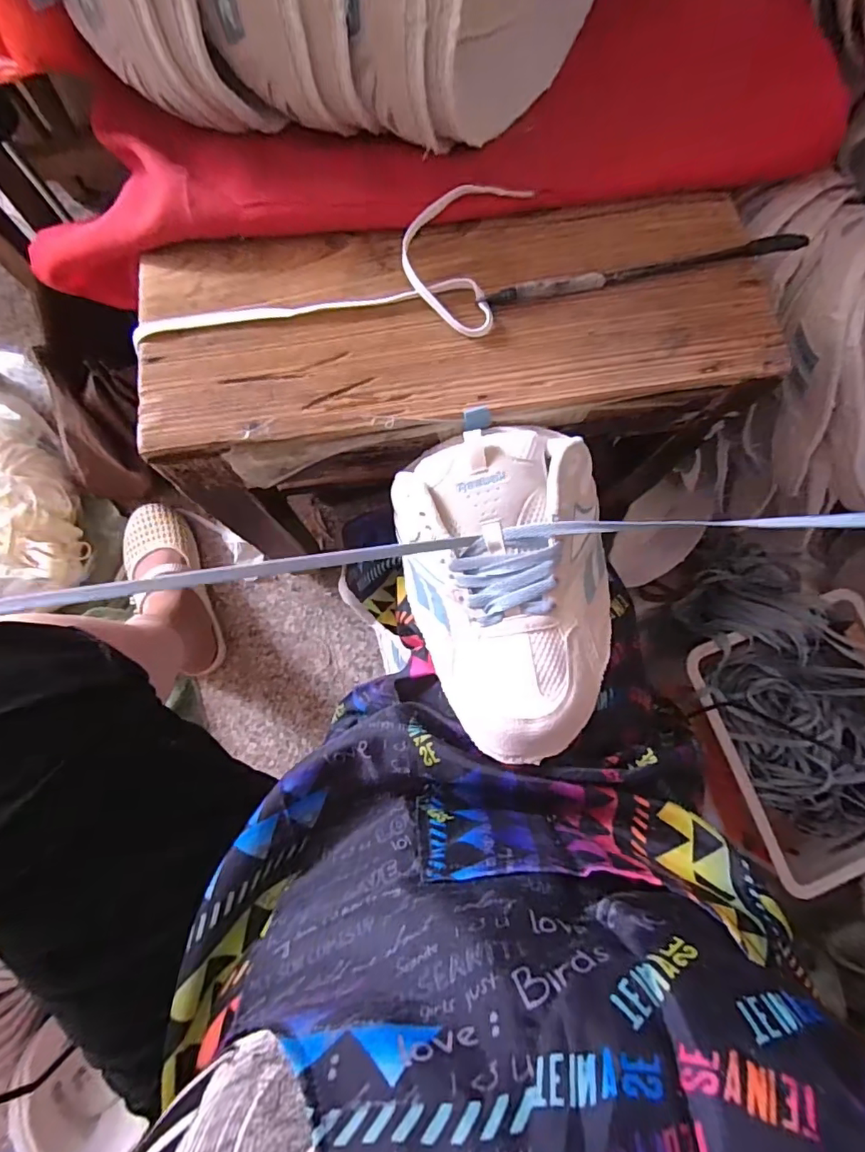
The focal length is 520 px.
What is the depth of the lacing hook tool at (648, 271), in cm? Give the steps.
Opposite edges: (486, 301), (809, 240)
Actual span across the view ≈ 22.2 cm
Span in pixels = √((809 − 486)² + (301 − 240)²) = 329 px
Depth = focal length × actual span ÷ span in pixels = 520 × 22.2 ÷ 329 = 35.1 cm
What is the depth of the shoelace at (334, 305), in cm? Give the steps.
Opposite edges: (135, 328), (493, 313)
Actual span across the view ≈ 23.4 cm
Span in pixels = √((493 − 135)² + (328 − 313)²) = 358 px
Depth = focal length × actual span ÷ span in pixels = 520 × 23.4 ÷ 358 = 34.0 cm
